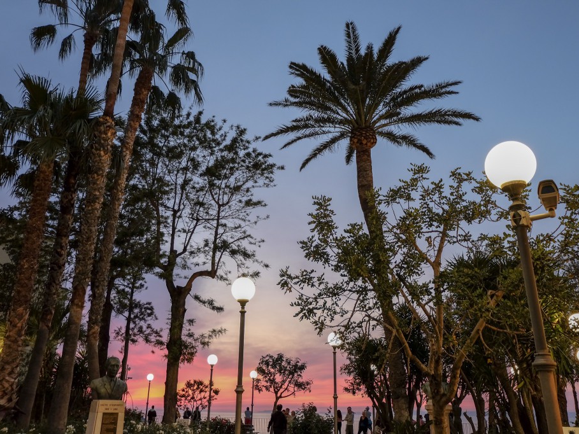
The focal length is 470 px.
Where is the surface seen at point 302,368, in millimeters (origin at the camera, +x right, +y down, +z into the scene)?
(1192, 13441, 42090)

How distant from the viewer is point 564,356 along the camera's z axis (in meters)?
12.9

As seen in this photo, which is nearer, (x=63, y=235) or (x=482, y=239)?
(x=482, y=239)

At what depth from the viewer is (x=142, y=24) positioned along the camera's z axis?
17.2 metres

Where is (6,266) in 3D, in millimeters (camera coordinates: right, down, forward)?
(-13374, 2334, 22453)

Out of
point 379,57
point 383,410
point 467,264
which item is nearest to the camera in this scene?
point 467,264

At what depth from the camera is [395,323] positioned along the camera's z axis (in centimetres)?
916

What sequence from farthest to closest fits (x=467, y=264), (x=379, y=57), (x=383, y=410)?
1. (x=383, y=410)
2. (x=379, y=57)
3. (x=467, y=264)

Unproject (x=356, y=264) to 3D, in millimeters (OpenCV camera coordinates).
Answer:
(1327, 940, 9386)

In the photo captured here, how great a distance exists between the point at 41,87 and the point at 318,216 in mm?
9297

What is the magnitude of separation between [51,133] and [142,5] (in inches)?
253

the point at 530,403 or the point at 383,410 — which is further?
the point at 383,410

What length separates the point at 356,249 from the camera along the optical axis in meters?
9.73

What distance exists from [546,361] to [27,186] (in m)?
16.4

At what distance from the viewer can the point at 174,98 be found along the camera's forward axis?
64.0ft

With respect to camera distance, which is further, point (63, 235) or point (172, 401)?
point (172, 401)

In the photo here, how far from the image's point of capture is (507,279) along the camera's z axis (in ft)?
27.6

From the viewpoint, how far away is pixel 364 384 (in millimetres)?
26220

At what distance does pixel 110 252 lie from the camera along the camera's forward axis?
14.4 m

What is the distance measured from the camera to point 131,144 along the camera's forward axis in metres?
15.6

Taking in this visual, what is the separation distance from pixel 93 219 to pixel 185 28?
9.40 meters

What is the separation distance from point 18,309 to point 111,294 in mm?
14092

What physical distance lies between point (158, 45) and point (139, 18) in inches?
63.9
